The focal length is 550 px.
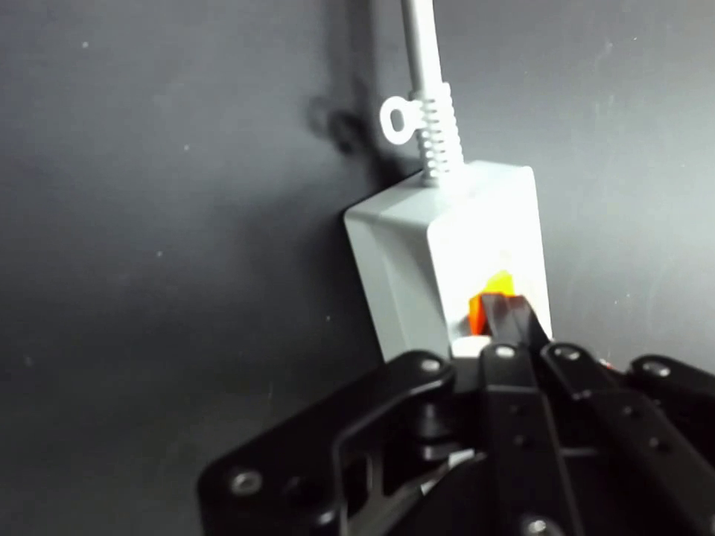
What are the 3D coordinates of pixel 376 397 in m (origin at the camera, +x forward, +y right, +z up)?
(0.108, 0.004, -0.026)

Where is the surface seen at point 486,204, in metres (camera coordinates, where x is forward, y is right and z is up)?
(0.158, 0.038, 0.019)

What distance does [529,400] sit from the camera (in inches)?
3.87

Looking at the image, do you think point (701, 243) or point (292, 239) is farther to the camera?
point (701, 243)

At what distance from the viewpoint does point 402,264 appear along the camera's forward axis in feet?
0.52

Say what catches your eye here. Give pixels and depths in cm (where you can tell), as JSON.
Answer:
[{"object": "ribbed strain relief", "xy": [440, 137], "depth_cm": 16.3}, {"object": "orange switch", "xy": [477, 316], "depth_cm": 16.2}, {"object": "white cable", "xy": [421, 44]}]

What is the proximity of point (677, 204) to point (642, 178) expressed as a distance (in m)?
0.06

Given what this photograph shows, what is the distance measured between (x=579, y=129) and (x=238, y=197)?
17.8 cm

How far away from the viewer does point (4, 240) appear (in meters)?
0.12

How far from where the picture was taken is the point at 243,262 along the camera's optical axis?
0.15 m

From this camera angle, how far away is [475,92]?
0.663ft

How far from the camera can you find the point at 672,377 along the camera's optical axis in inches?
4.37

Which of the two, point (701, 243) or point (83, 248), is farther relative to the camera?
point (701, 243)

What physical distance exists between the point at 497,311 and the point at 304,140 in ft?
0.24

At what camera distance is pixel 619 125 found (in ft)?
0.91

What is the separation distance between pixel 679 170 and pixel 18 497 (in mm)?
371

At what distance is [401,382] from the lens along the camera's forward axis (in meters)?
0.11

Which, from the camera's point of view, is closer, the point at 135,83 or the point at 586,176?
the point at 135,83
